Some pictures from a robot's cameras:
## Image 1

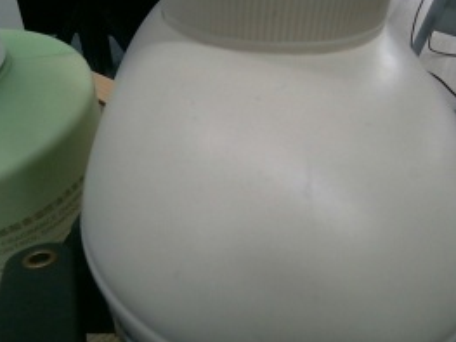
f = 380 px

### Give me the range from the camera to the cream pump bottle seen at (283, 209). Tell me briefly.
5.7 cm, roughly.

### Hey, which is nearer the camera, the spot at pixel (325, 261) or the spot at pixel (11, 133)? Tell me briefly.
The spot at pixel (325, 261).

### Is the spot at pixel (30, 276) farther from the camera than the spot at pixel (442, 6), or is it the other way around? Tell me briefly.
Looks like the spot at pixel (442, 6).

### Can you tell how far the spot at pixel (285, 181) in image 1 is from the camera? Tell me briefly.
About 5.7 cm.

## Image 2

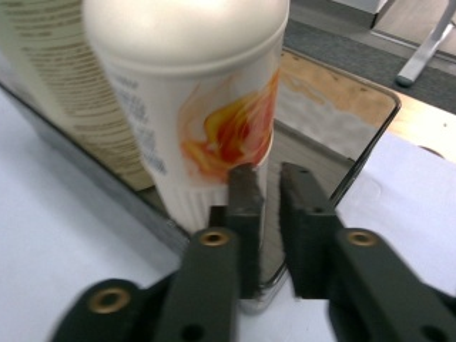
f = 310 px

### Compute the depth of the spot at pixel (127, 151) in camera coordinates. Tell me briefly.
20.5 cm.

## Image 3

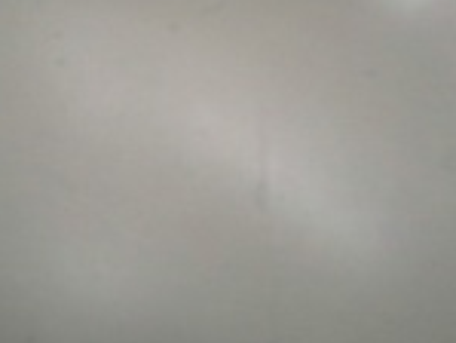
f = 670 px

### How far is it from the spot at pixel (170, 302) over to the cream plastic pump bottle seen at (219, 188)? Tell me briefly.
It comes to 1.0 cm.

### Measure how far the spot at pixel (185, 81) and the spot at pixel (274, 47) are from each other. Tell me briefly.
About 0.9 cm.

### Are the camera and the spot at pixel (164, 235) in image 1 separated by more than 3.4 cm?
yes

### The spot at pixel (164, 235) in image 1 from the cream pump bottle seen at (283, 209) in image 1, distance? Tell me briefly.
approx 1.9 cm

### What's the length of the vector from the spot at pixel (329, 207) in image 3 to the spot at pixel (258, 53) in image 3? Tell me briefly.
Looks like 1.5 cm.

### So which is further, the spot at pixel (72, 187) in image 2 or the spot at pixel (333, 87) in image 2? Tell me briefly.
I'd go with the spot at pixel (72, 187) in image 2.

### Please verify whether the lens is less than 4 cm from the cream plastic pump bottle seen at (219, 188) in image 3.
no

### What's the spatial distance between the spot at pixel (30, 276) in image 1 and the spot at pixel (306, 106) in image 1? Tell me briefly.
roughly 6.2 cm

